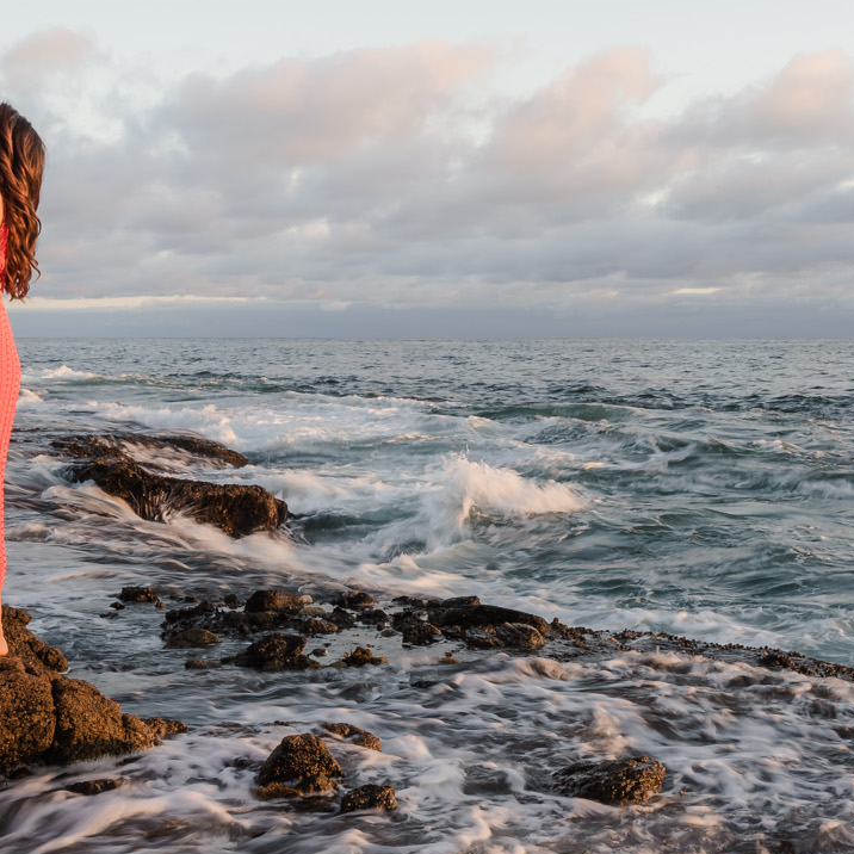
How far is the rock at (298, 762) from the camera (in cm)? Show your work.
Edge pixels: (256, 771), (341, 771)
True span ~ 33.0 cm
Span in pixels = 341 - 256 = 85 px
Focal length ~ 1110 px
Distance from the camera = focal length * true span / span in pixels = 1110 * 33.0 / 85 = 430.9 cm
